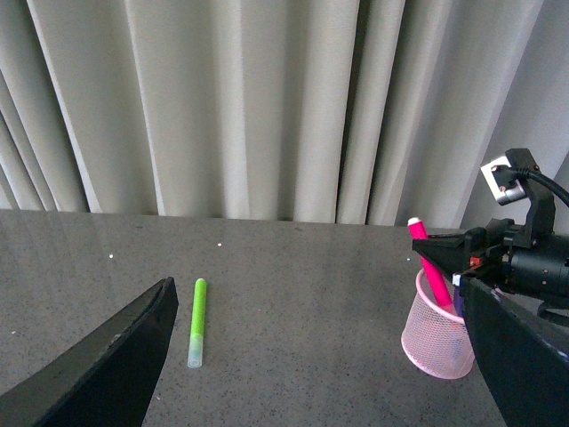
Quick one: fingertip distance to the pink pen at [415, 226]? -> 281 millimeters
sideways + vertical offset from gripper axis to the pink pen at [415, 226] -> right by 123 millimeters, down by 115 millimeters
